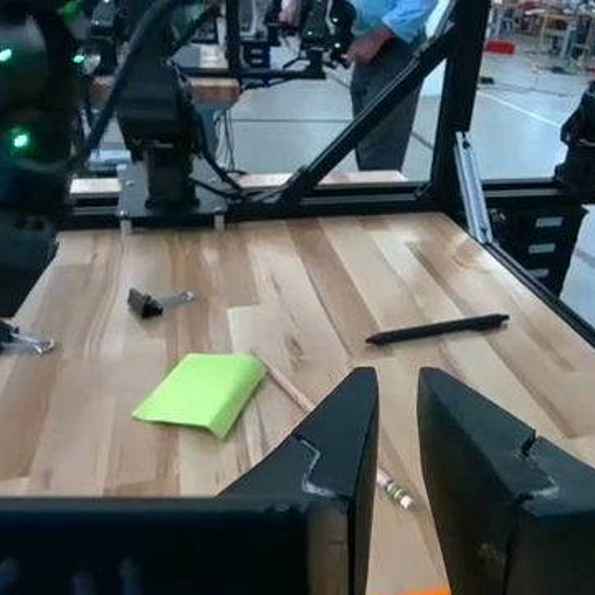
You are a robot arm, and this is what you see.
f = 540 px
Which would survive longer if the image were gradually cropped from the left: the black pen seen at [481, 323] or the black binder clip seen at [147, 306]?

The black pen

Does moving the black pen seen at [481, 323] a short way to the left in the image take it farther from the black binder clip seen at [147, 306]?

No

